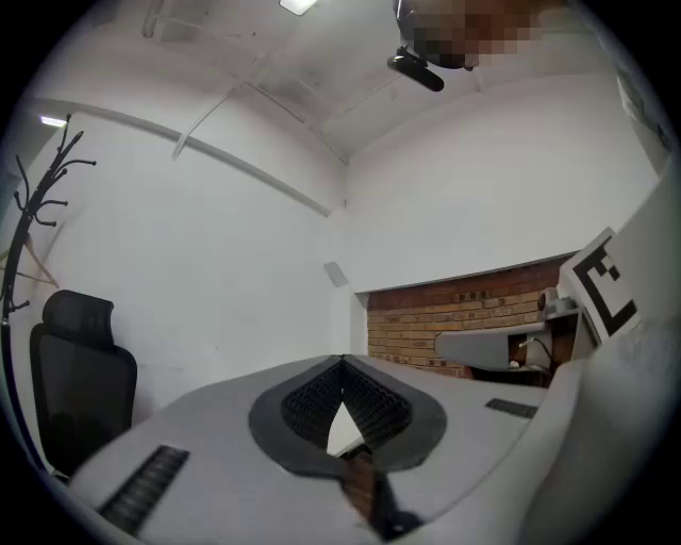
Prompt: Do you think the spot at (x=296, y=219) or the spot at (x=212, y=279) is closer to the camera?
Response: The spot at (x=212, y=279).

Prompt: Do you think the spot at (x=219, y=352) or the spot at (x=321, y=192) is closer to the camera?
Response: The spot at (x=219, y=352).

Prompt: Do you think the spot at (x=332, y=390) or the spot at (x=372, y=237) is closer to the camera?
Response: The spot at (x=332, y=390).

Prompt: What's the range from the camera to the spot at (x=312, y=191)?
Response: 4.6ft.

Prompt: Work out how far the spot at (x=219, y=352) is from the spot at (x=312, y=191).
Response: 4.7ft.

